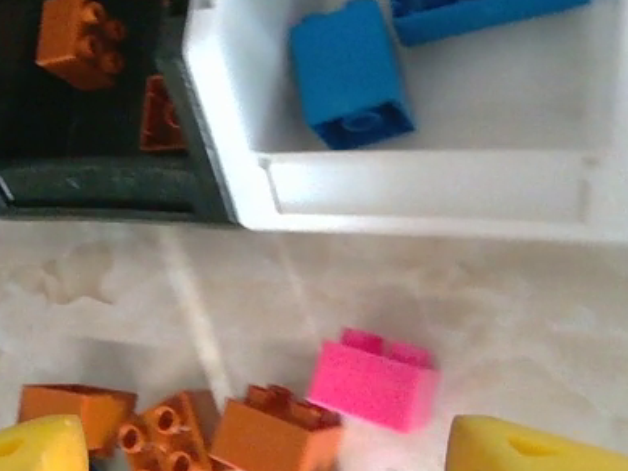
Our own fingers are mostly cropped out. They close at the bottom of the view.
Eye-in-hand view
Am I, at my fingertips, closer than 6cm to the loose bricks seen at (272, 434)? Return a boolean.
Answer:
false
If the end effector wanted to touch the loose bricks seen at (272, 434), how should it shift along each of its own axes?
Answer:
0.2cm to the right, 7.4cm down, 7.6cm forward
